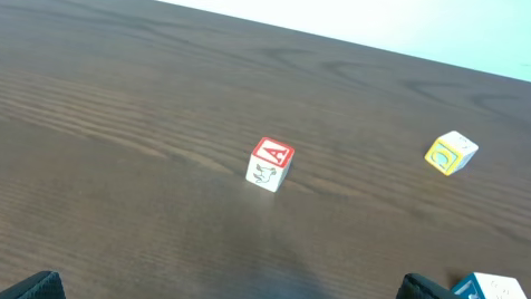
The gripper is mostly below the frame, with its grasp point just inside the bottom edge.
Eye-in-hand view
How far ahead, along the approach direction, is the cube at pixel column 493, row 292 from the gripper fingers? Use millimeters. Answer: 109 mm
can u tell if the cube at pixel column 493, row 292 is left or right of gripper Answer: right
In the gripper's frame, where vertically is the cube at pixel column 493, row 292 compared with the gripper's line of pointing? Use millimeters. Answer: down: 112 mm
